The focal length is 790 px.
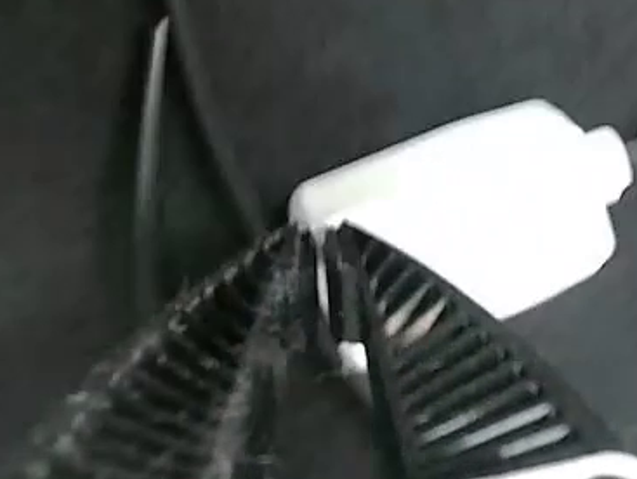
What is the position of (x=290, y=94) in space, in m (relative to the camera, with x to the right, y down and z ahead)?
(-0.005, -0.024, 0.132)

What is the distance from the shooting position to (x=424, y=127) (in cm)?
14.2

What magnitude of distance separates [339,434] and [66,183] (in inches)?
2.89

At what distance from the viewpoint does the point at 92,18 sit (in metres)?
0.117

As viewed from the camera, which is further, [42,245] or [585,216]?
[585,216]

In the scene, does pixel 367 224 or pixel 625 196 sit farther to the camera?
pixel 625 196

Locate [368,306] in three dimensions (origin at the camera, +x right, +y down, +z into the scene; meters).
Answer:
(0.007, 0.010, 0.114)

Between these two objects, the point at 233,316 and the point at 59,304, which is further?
the point at 59,304

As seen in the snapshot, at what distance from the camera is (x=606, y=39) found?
0.148 meters

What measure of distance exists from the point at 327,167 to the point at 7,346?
0.060 metres

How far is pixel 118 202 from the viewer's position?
5.09 inches

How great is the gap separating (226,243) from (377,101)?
0.036 metres

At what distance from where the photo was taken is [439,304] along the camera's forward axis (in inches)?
4.36

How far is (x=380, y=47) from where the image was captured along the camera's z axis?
0.134m

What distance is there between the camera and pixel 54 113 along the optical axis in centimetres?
12.1

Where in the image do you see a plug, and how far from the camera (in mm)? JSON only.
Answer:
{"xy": [483, 200], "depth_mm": 140}

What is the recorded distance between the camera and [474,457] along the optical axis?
0.293ft

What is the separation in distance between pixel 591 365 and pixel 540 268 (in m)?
0.041
